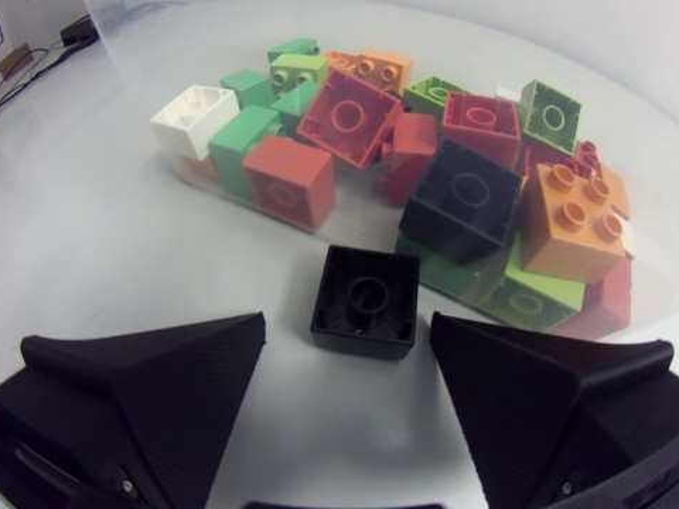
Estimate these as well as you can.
Which is further off, the black brick near <365, 300> or the point at <320, 260>? Tell me briefly.
Answer: The point at <320, 260> is further away.
Which is further off, the point at <176, 378> or the point at <183, 296>? Tell me briefly.
Answer: The point at <183, 296> is further away.
Which is further off, the point at <423, 431> or the point at <316, 215>? Tell me briefly.
Answer: The point at <316, 215> is further away.
Which is further off, the point at <191, 341> or the point at <123, 160>? Tell me briefly.
Answer: The point at <123, 160> is further away.
